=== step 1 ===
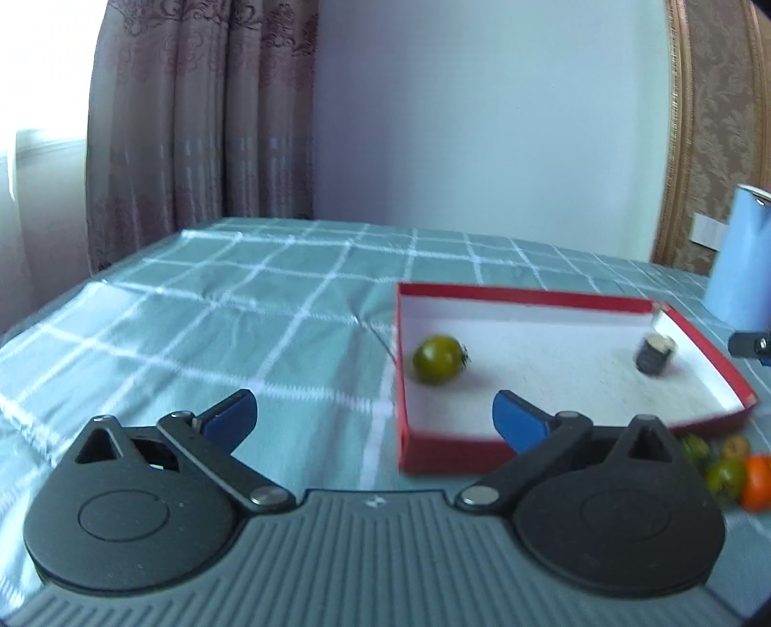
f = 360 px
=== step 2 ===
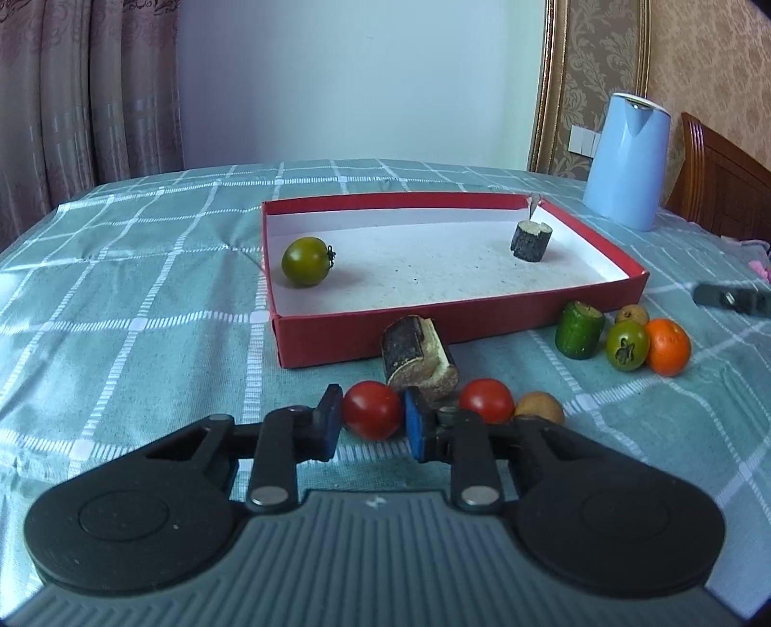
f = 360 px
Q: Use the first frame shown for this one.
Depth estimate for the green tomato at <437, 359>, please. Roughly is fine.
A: The camera is 23 cm from the green tomato at <437, 359>.
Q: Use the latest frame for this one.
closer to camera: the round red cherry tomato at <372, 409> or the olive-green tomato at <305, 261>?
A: It's the round red cherry tomato.
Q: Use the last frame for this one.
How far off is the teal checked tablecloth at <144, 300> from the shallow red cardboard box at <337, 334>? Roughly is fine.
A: About 16 cm.
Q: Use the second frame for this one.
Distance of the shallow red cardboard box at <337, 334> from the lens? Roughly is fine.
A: About 18 cm.
